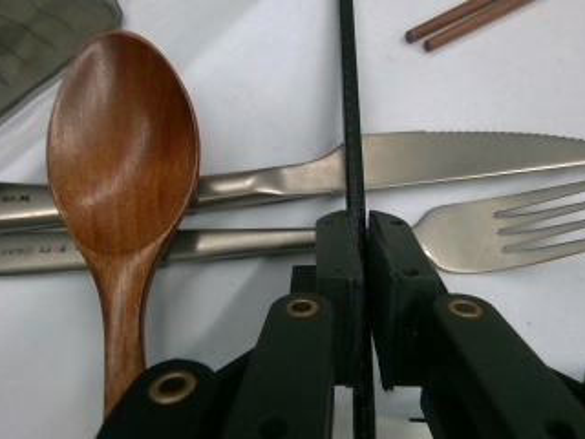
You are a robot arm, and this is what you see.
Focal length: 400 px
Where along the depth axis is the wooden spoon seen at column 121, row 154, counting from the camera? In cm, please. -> Roughly 12.0 centimeters.
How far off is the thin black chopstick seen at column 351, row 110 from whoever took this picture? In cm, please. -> Roughly 12.9 centimeters.
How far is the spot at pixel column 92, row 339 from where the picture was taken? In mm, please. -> Roughly 116 millimeters.
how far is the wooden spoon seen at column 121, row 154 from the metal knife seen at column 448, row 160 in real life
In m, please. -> Roughly 0.102 meters.
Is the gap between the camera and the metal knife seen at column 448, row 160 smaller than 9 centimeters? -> No.
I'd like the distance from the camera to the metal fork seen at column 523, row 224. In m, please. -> Roughly 0.124 meters.
